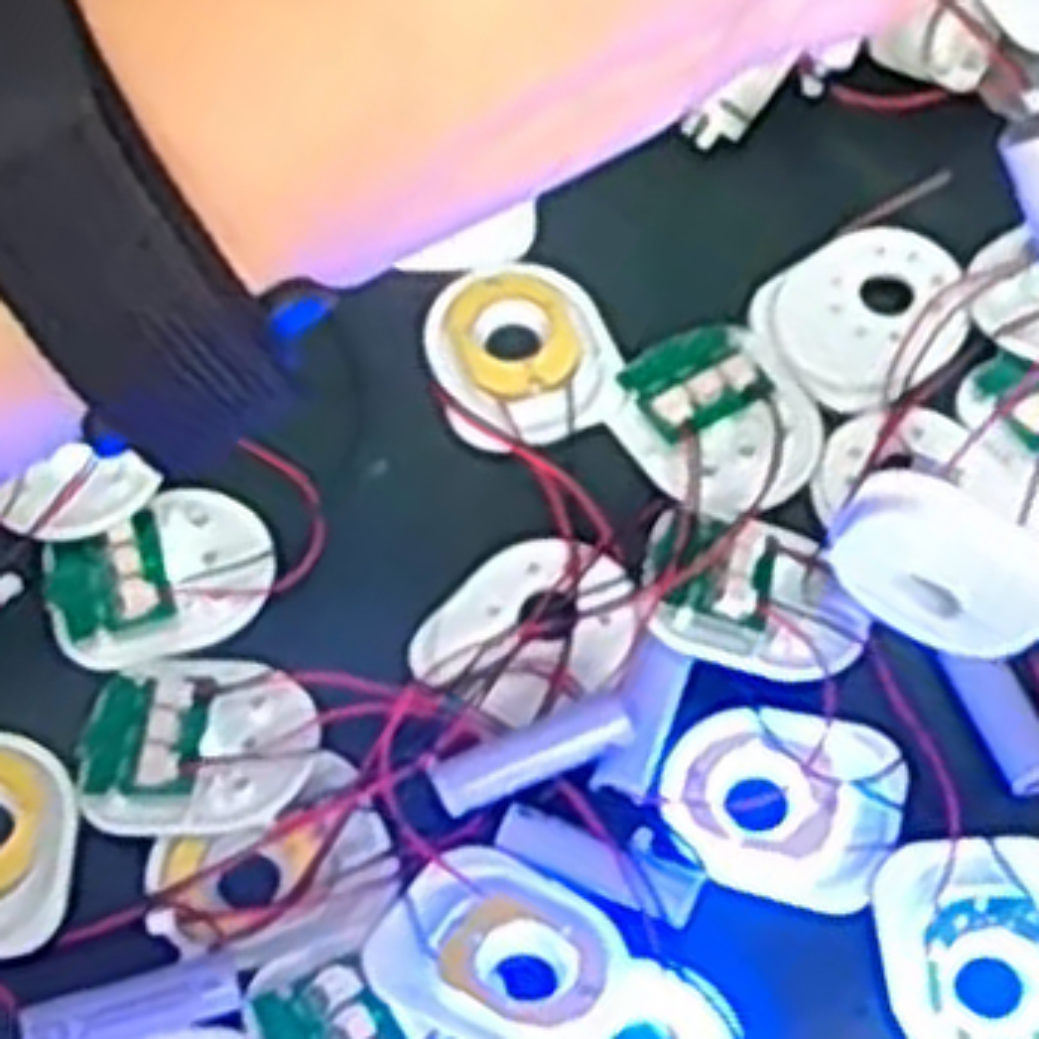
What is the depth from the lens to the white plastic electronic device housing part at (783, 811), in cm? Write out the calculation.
Edge pixels: (659, 811), (905, 811)
True span across the view ≈ 6.0 cm
Span in pixels = 905 - 659 = 246 px
Focal length ≈ 1980 px
Depth = focal length × true span / span in pixels = 1980 × 6.0 / 246 = 48.3 cm
